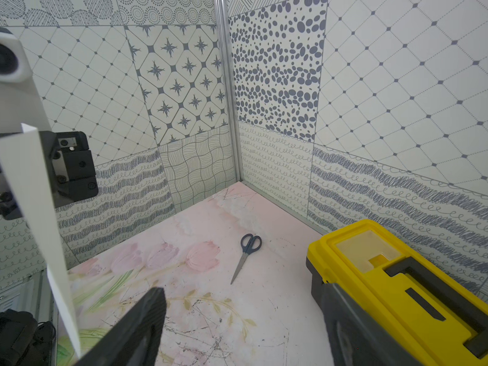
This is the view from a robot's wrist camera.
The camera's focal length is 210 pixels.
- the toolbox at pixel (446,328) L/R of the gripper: Right.
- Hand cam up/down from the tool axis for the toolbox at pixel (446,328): Down.
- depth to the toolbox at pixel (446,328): 11 in.
